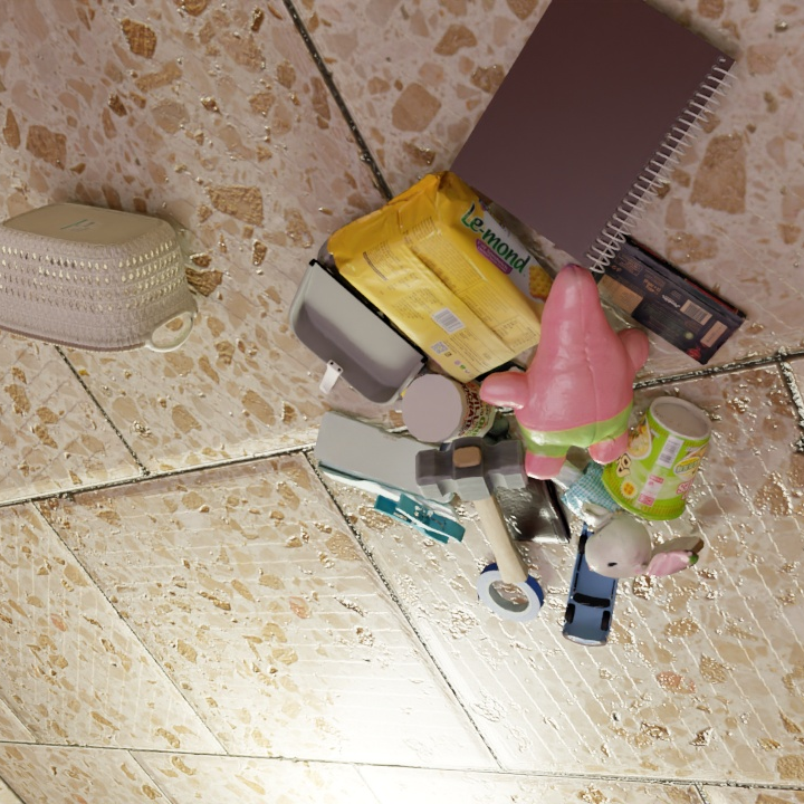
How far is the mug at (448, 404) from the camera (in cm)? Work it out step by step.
Edge pixels: (400, 409), (496, 409)
Real size ~ 10.9 cm
Size in pixels = 496 - 400 = 96 px
Focal length ~ 1020 px
Distance from the camera = focal length * real size / size in pixels = 1020 * 10.9 / 96 = 115.8 cm
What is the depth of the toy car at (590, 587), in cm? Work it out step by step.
Edge pixels: (591, 531), (571, 640)
Real size ~ 13.4 cm
Size in pixels = sqrt((591 - 571)**2 + (640 - 531)**2) = 111 px
Distance from the camera = focal length * real size / size in pixels = 1020 * 13.4 / 111 = 123.1 cm
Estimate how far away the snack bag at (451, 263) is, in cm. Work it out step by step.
Edge pixels: (382, 206), (522, 354)
Real size ~ 20.9 cm
Size in pixels = sqrt((522 - 382)**2 + (354 - 206)**2) = 204 px
Distance from the camera = focal length * real size / size in pixels = 1020 * 20.9 / 204 = 104.5 cm
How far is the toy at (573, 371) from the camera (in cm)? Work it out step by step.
Edge pixels: (630, 327), (528, 475)
Real size ~ 18.2 cm
Size in pixels = sqrt((630 - 528)**2 + (475 - 327)**2) = 180 px
Distance from the camera = focal length * real size / size in pixels = 1020 * 18.2 / 180 = 103.1 cm
